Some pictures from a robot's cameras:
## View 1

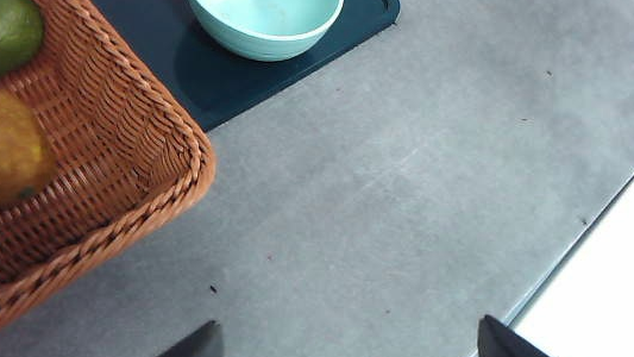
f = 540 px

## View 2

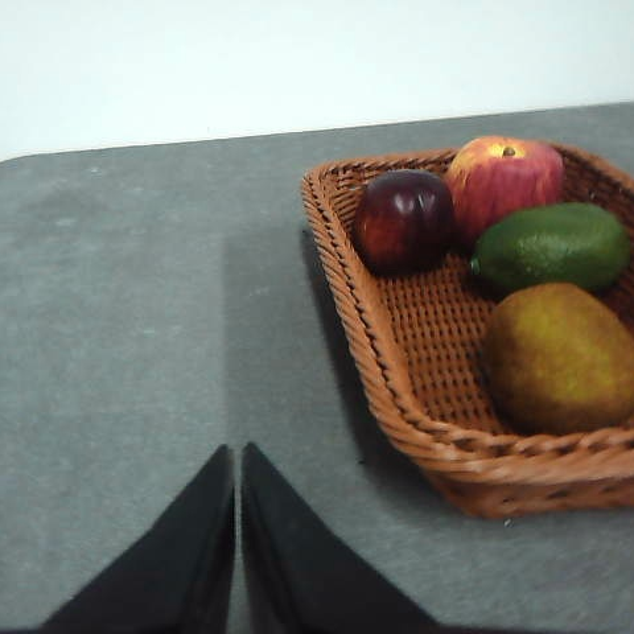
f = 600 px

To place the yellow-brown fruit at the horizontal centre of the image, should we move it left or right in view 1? Right.
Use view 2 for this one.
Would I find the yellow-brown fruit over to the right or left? Right.
